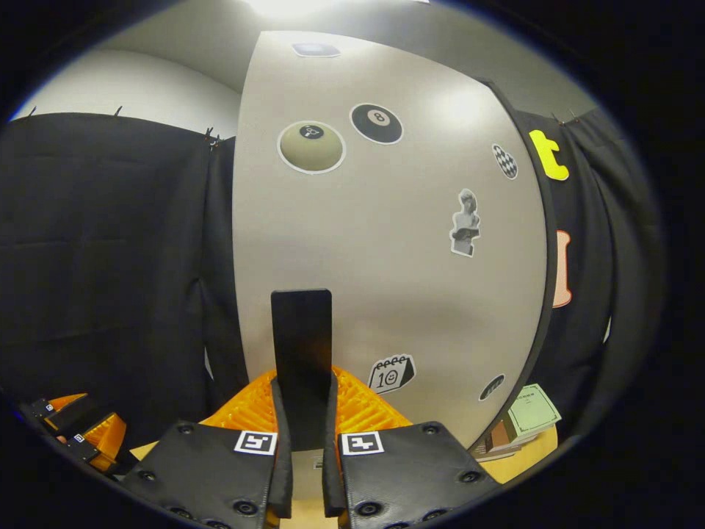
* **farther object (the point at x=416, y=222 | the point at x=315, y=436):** The point at x=416, y=222.
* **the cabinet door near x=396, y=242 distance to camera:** 15.7 cm.
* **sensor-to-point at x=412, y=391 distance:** 16.8 cm.
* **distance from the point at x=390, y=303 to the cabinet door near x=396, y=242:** 4.7 cm.
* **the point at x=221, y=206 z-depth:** 47.7 cm.
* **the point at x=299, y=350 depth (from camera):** 10.4 cm.
